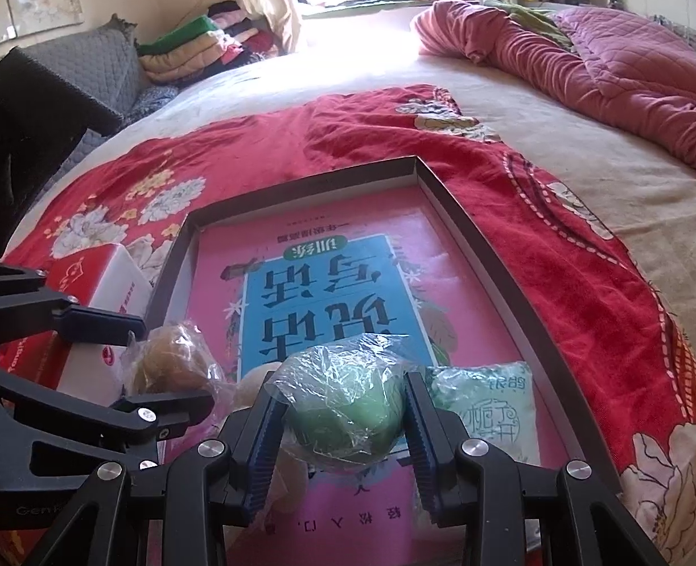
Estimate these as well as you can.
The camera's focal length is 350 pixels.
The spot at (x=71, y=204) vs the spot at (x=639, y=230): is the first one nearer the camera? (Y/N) N
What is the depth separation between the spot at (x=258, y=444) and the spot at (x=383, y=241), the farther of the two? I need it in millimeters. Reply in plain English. Something like 189 mm.
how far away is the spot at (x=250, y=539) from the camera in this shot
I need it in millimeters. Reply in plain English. Its depth is about 128 mm.
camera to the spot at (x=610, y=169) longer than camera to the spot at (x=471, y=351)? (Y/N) Y
